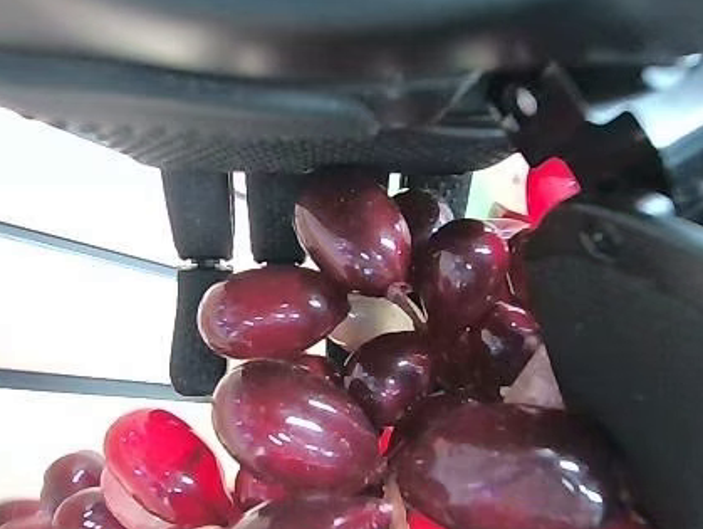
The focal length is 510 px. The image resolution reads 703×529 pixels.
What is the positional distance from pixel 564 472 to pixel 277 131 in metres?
0.057

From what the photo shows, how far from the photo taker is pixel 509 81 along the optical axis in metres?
0.059

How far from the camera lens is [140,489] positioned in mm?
75

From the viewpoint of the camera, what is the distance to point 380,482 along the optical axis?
0.237 feet

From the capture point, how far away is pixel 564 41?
5.3 centimetres

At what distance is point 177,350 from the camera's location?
0.386 feet

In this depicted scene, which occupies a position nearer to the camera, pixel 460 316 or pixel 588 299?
pixel 588 299

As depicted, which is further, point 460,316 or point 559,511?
point 460,316

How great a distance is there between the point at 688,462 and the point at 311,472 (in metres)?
0.045

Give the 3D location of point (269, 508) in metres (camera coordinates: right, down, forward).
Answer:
(-0.011, 0.032, 0.063)

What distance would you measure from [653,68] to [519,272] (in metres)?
0.043

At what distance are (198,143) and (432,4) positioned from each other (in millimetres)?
38

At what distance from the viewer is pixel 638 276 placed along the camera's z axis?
0.184 ft

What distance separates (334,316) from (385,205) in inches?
0.76

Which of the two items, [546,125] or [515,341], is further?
[515,341]

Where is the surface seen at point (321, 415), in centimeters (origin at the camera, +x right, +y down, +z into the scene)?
(-0.4, 2.0, 6.6)

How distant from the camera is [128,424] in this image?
0.081 meters

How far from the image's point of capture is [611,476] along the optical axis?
0.067 m

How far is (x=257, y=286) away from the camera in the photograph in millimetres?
80

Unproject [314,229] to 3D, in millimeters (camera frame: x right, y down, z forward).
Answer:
(-6, -6, 84)
